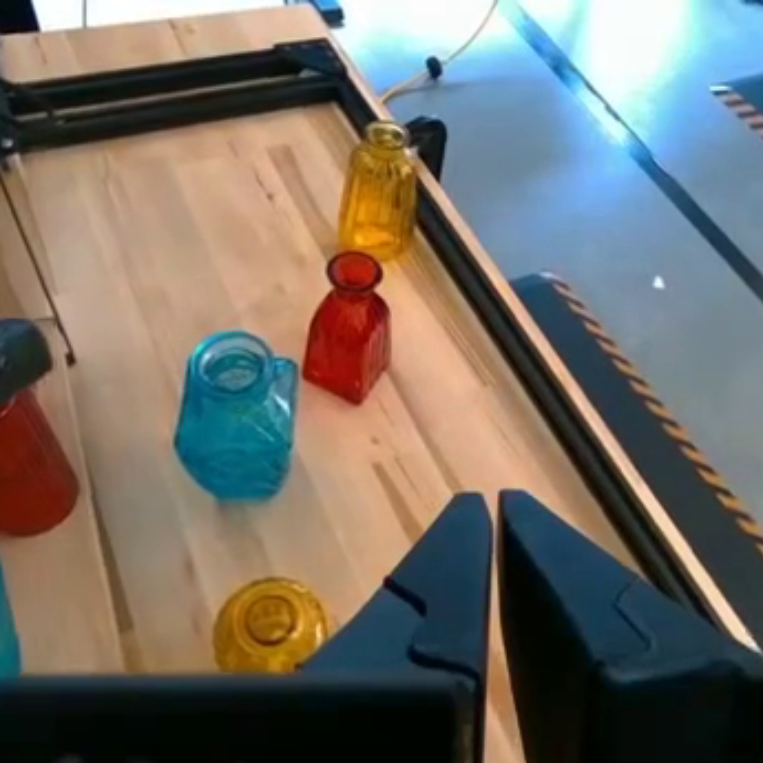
> Jaw opening for the red vase at x=348, y=341? Tell me briefly.
Somewhere near 5.3 cm.
> Is the red vase at x=348, y=341 farther from the camera than the black frame rail, or is it the other way around? Answer in a sentence.
It would be the black frame rail.
> What's the spatial distance between the red vase at x=348, y=341 and the black frame rail at x=102, y=107? Tell me briefly.
~38.8 cm
